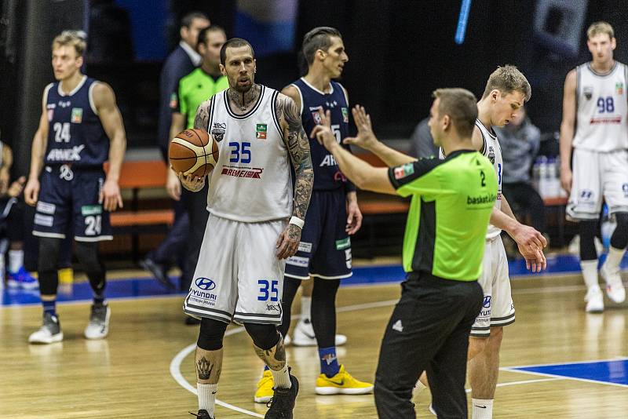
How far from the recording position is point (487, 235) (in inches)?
381

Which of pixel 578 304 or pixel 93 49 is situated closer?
pixel 578 304

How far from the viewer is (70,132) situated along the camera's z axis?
15188 millimetres

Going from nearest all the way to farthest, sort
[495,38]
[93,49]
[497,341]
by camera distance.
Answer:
[497,341] → [495,38] → [93,49]

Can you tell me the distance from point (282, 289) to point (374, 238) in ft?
43.7

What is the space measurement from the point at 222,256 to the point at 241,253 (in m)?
0.10

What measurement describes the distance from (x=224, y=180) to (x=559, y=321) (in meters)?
6.83

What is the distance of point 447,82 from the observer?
61.0 feet

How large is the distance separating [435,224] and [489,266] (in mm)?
1578

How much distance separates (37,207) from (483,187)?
25.2 ft

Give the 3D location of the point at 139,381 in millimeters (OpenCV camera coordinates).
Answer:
(-1154, 1138, 12712)

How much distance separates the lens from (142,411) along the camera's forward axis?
11.2 metres

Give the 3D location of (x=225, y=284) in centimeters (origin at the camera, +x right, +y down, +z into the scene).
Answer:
(-46, 39, 1007)

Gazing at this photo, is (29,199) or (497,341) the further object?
(29,199)

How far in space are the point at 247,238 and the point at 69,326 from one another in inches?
268

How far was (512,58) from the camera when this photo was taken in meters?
15.1

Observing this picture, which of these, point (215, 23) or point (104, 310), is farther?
point (215, 23)

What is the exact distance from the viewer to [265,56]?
26.2m

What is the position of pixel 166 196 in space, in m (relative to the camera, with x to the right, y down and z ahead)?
(-1.89, -0.17, 24.72)

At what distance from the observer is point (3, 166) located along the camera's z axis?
21.3 metres

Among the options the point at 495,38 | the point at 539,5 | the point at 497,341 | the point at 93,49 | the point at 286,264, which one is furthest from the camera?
the point at 93,49

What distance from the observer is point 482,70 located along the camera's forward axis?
1435 cm

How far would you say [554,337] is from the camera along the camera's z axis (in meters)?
15.1
